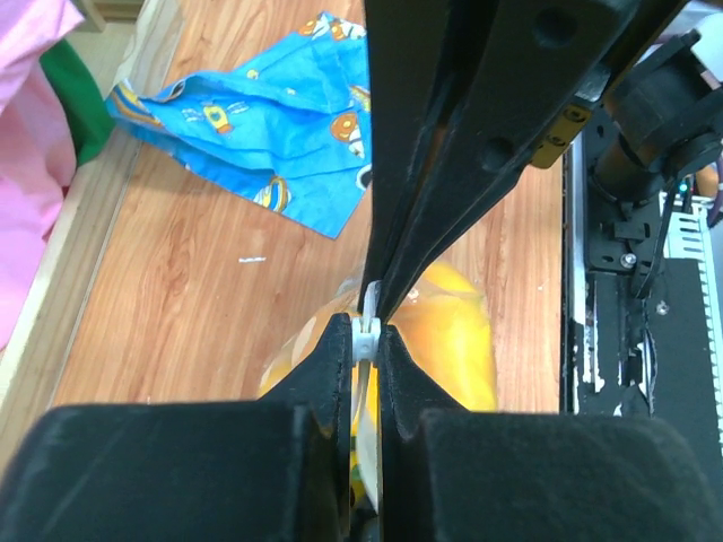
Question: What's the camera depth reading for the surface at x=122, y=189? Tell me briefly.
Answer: 45.6 cm, roughly.

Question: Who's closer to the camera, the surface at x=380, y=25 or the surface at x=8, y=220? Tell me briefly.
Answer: The surface at x=380, y=25 is the nearer one.

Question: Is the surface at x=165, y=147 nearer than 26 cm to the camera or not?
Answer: no

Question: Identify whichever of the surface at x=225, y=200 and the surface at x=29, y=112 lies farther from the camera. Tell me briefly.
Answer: The surface at x=225, y=200, I'd say.

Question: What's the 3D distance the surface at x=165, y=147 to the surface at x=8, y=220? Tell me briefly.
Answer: It comes to 16.9 cm.

